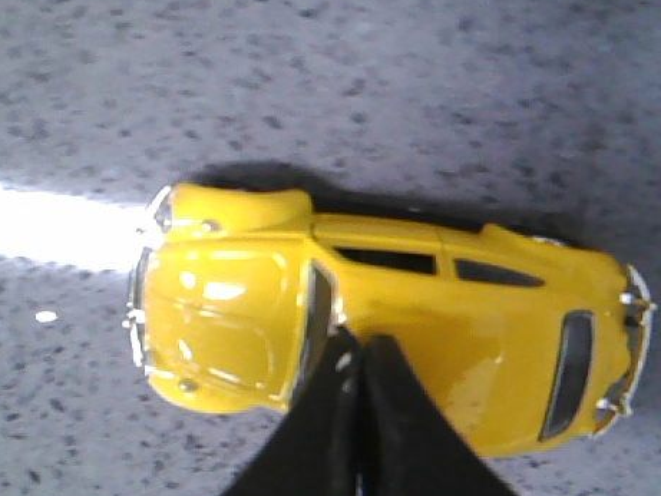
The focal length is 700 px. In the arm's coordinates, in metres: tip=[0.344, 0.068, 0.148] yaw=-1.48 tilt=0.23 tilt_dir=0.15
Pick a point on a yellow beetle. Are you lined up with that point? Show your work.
Yellow beetle: pixel (521, 331)
Where the gripper would land: (371, 318)
Offset right in the picture ~ 0.027 m
Offset up in the picture ~ 0.007 m
Picture right, in the arm's axes = (cos(yaw), sin(yaw)) = (cos(-1.48), sin(-1.48)) = (0.091, -0.996)
Picture up, in the arm's axes = (-sin(yaw), cos(yaw)) = (0.996, 0.091)
Move = offset right * picture right + offset up * picture up = 0.027 * (0.091, -0.996) + 0.007 * (0.996, 0.091) = (0.009, -0.026) m
Target = tip + move = (0.344, 0.068) + (0.009, -0.026) = (0.353, 0.042) m
Distance to move = sqrt(0.009**2 + (-0.026)**2) = 0.028 m
Lined up (within 0.02 m)? 0.028 >= 0.02, so no
